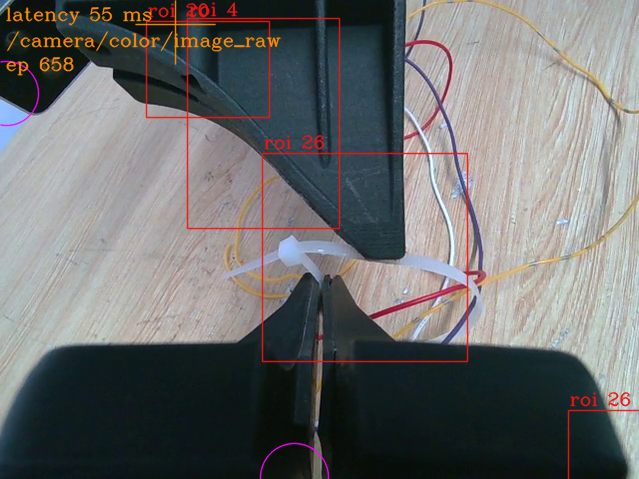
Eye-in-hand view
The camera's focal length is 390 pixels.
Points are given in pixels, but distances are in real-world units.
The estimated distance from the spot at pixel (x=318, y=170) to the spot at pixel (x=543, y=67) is 7.7 inches.
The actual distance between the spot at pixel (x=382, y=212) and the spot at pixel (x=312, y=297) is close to 1.3 inches.
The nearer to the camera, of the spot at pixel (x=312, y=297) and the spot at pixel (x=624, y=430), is the spot at pixel (x=312, y=297).
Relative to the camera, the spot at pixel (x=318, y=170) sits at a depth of 4.8 inches.
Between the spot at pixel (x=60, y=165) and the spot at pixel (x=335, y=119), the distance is 15.1 inches.
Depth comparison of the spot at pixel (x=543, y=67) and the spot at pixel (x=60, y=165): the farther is the spot at pixel (x=60, y=165).
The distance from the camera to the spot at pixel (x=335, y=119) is 4.8 inches.
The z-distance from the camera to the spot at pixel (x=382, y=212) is 4.7 inches.
